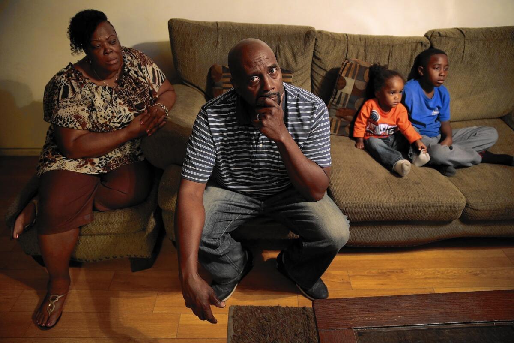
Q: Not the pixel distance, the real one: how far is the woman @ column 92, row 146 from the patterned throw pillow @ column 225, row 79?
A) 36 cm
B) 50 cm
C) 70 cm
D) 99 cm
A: C
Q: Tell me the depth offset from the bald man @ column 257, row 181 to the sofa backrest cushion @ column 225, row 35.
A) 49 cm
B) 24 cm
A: A
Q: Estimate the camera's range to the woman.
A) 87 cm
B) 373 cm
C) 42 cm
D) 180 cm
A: D
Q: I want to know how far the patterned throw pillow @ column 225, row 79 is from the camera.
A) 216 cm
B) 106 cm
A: A
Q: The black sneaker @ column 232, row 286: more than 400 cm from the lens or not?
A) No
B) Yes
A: A
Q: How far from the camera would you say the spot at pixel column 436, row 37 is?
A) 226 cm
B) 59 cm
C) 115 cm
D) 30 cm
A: A
